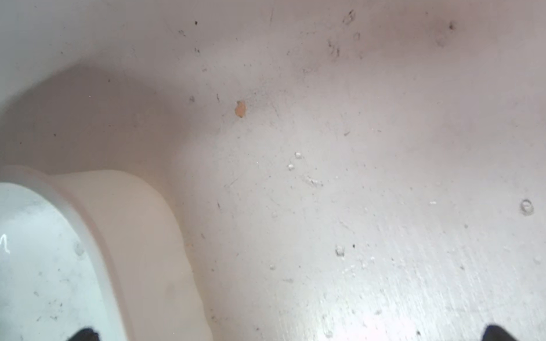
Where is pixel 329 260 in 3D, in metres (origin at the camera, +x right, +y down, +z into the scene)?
(0.027, 0.038, 0.184)

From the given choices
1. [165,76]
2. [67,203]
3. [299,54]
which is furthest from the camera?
[165,76]

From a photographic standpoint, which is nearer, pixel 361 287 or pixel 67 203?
pixel 67 203

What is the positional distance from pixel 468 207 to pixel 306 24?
10.2cm

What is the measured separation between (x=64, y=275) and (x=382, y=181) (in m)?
0.187

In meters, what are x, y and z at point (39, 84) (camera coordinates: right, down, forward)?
(-0.135, -0.047, 0.230)

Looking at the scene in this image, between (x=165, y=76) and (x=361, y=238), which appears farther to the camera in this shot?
(x=165, y=76)

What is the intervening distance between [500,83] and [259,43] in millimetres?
105

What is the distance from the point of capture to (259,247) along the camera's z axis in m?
0.196

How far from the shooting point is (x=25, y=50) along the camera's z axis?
0.230m

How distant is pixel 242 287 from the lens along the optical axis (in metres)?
0.202

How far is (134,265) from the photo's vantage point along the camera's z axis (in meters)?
0.161

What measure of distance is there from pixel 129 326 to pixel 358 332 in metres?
0.099

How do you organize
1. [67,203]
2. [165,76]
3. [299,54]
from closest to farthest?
[67,203] < [299,54] < [165,76]

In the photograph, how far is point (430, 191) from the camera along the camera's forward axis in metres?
0.164

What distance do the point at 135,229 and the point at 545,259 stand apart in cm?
16.7

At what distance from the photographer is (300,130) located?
179 mm

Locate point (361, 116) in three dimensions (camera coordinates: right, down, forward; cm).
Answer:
(3.9, -2.3, 16.9)

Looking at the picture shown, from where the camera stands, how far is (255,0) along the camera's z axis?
0.583 feet

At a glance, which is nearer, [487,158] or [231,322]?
[487,158]

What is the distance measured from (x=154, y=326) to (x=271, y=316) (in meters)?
0.059

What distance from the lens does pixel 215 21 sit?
186 mm

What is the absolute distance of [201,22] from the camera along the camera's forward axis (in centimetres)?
18.9
